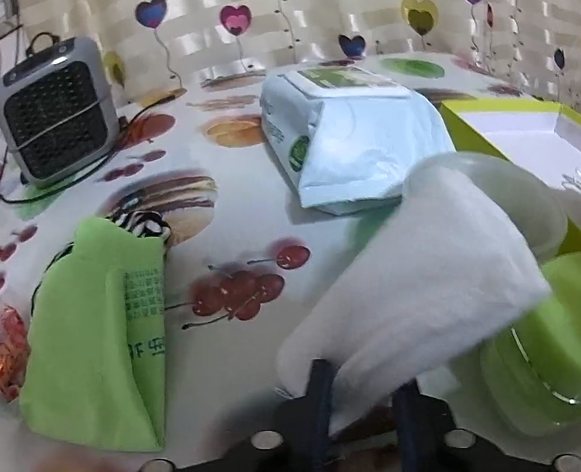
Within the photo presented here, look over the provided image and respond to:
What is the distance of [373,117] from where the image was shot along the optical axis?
190mm

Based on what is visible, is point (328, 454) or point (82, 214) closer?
point (328, 454)

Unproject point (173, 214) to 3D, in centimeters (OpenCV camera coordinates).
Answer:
(-8.2, -1.6, 24.3)

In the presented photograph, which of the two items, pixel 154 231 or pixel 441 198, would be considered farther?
pixel 154 231

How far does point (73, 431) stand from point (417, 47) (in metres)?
0.698

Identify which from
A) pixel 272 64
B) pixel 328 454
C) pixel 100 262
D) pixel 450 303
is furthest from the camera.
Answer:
pixel 272 64

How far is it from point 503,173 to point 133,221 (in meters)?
0.197

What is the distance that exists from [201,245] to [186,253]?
1.0 cm

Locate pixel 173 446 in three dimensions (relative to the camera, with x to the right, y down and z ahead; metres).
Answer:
(-0.052, 0.084, 0.127)

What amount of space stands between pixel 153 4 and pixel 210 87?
0.528 feet

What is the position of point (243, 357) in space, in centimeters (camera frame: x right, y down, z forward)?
(-2.2, 5.3, 15.6)

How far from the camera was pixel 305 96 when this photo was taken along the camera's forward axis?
20.5 centimetres

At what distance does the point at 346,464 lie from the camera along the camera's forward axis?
0.376 ft

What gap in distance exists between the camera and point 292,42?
536mm

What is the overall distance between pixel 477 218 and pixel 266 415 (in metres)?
0.109

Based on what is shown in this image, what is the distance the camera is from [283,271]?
0.192 metres

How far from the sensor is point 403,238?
0.344 feet

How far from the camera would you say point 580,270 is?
9.3cm

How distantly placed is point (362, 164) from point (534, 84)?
2.366ft

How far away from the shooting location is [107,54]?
0.450 m

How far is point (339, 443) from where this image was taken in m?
0.121

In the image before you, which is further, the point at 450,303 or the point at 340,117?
the point at 340,117

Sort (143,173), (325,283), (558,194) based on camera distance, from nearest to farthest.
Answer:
(325,283)
(558,194)
(143,173)
